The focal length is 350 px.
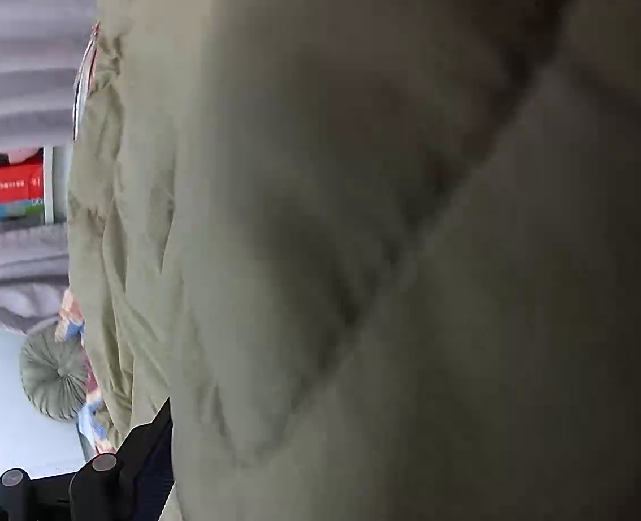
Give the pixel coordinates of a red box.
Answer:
[4,188]

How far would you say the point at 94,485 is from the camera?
0.173ft

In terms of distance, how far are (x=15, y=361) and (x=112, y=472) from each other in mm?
1404

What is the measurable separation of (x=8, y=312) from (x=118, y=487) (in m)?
1.33

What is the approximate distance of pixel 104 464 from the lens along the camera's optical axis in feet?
0.20

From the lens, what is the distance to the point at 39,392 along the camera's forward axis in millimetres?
836

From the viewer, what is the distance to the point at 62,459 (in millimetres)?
804

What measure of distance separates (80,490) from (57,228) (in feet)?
4.20

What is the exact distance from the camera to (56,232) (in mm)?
969

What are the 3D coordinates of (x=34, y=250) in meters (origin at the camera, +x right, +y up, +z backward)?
(-0.982, 0.069, -0.905)

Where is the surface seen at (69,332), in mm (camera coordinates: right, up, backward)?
(-774, -200, -856)

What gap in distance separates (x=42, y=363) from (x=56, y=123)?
797 millimetres

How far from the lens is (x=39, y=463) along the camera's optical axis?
2.422ft

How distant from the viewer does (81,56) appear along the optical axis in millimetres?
585

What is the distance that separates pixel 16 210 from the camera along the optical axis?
3.240 feet

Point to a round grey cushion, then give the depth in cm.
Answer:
[54, 371], 90.0 cm
